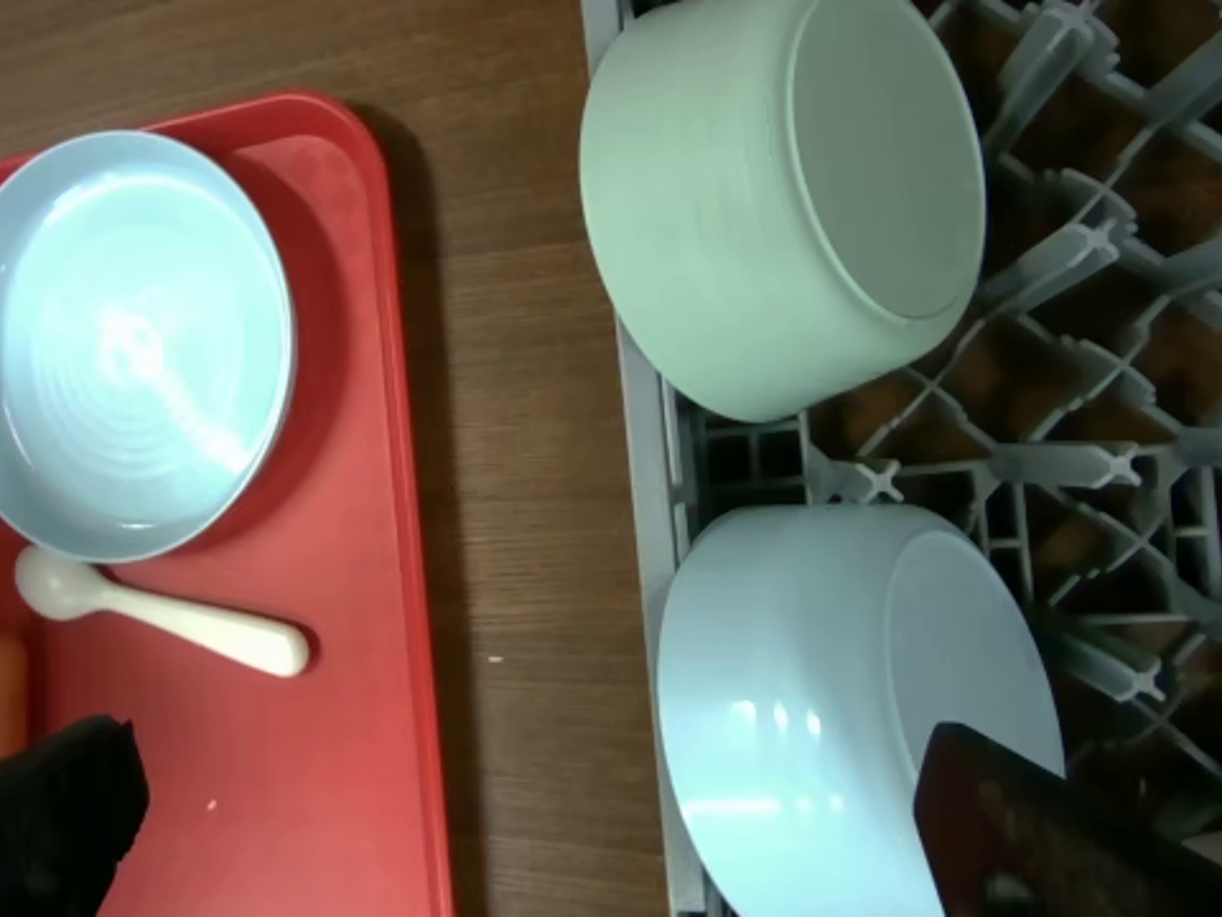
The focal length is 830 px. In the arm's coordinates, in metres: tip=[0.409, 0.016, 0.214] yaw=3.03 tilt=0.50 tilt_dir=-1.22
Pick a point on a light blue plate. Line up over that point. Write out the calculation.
Light blue plate: at (118, 334)
Spot straight below the gripper: (633, 599)
Gap right in the image ≈ -0.243 m
Gap up in the image ≈ 0.093 m
Image right, in the arm's axes = (cos(yaw), sin(yaw)) = (cos(3.03), sin(3.03)) = (-0.994, 0.111)
Image up, in the arm's axes = (-sin(yaw), cos(yaw)) = (-0.111, -0.994)
Move = gap right · image right + gap up · image up = -0.243 · (-0.994, 0.111) + 0.093 · (-0.111, -0.994) = (0.231, -0.119) m
Target = tip + move = (0.409, 0.016) + (0.231, -0.119) = (0.640, -0.103) m
Length of the move = √(0.231² + (-0.119)²) = 0.260 m
Already lined up (within 0.02 m)? 0.260 ≥ 0.02, so no
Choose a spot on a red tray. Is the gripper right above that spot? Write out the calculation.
Red tray: at (294, 824)
Spot straight below the gripper: (633, 599)
Gap right in the image ≈ -0.155 m
Gap up in the image ≈ -0.119 m
Image right, in the arm's axes = (cos(yaw), sin(yaw)) = (cos(3.03), sin(3.03)) = (-0.994, 0.111)
Image up, in the arm's axes = (-sin(yaw), cos(yaw)) = (-0.111, -0.994)
Move = gap right · image right + gap up · image up = -0.155 · (-0.994, 0.111) + (-0.119) · (-0.111, -0.994) = (0.167, 0.101) m
Target = tip + move = (0.409, 0.016) + (0.167, 0.101) = (0.576, 0.117) m
Length of the move = √(0.167² + 0.101²) = 0.195 m
Lined up (within 0.02 m)? 0.195 ≥ 0.02, so no
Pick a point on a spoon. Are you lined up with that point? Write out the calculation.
Spoon: at (62, 587)
Spot straight below the gripper: (633, 599)
Gap right in the image ≈ -0.267 m
Gap up in the image ≈ -0.022 m
Image right, in the arm's axes = (cos(yaw), sin(yaw)) = (cos(3.03), sin(3.03)) = (-0.994, 0.111)
Image up, in the arm's axes = (-sin(yaw), cos(yaw)) = (-0.111, -0.994)
Move = gap right · image right + gap up · image up = -0.267 · (-0.994, 0.111) + (-0.022) · (-0.111, -0.994) = (0.268, -0.008) m
Target = tip + move = (0.409, 0.016) + (0.268, -0.008) = (0.677, 0.008) m
Length of the move = √(0.268² + (-0.008)²) = 0.268 m
Lined up (within 0.02 m)? 0.268 ≥ 0.02, so no
